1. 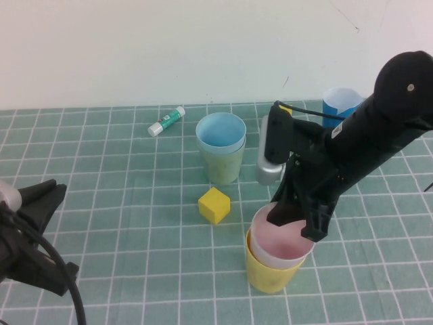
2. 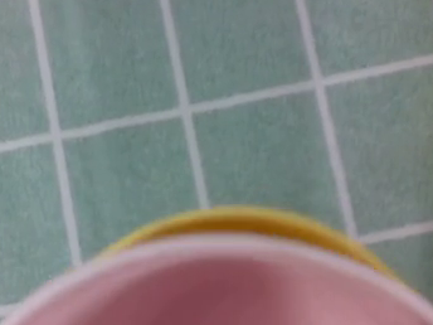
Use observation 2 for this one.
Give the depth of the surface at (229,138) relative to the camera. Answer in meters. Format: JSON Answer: {"result_m": 0.24}
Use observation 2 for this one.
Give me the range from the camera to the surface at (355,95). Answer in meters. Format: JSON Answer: {"result_m": 0.24}
